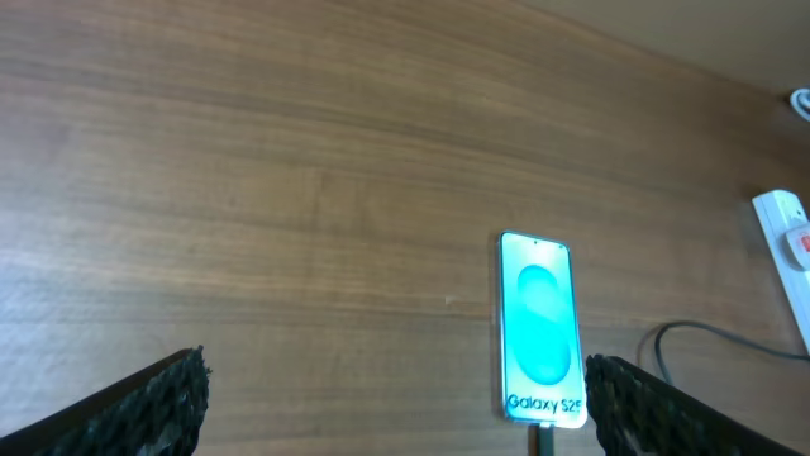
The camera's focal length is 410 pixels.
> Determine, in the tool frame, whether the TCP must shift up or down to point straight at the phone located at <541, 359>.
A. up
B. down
B. down
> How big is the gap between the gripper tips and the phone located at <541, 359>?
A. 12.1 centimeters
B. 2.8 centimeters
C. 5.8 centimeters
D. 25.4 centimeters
D. 25.4 centimeters
